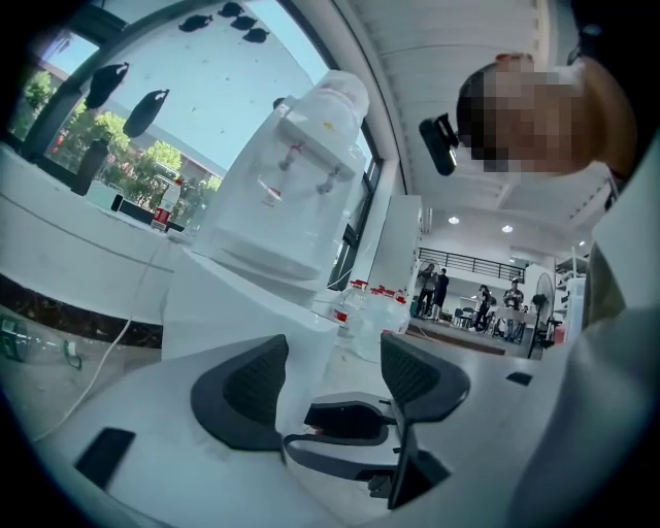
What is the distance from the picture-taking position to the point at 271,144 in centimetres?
28.9

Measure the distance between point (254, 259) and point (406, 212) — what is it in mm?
1996

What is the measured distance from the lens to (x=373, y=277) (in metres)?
1.788

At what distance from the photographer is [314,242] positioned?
0.380 m

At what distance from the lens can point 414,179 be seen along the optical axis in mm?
2729

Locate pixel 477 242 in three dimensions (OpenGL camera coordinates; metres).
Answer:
(5.382, 0.735, -4.522)

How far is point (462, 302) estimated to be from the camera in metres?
5.074

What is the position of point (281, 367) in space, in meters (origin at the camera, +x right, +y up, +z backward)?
(-0.031, -0.064, -0.081)

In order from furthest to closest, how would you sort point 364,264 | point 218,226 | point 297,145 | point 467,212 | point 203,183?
point 467,212, point 364,264, point 203,183, point 297,145, point 218,226

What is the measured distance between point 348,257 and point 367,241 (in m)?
0.322

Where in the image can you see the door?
(228, 310)

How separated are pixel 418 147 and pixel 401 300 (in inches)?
95.85

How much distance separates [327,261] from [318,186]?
19.8 cm

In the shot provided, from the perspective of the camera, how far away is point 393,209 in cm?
192.7

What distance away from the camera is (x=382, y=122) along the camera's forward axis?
1.591 metres

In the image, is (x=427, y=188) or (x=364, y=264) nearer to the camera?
(x=364, y=264)

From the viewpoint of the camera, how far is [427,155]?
205.4cm

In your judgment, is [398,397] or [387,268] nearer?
[398,397]
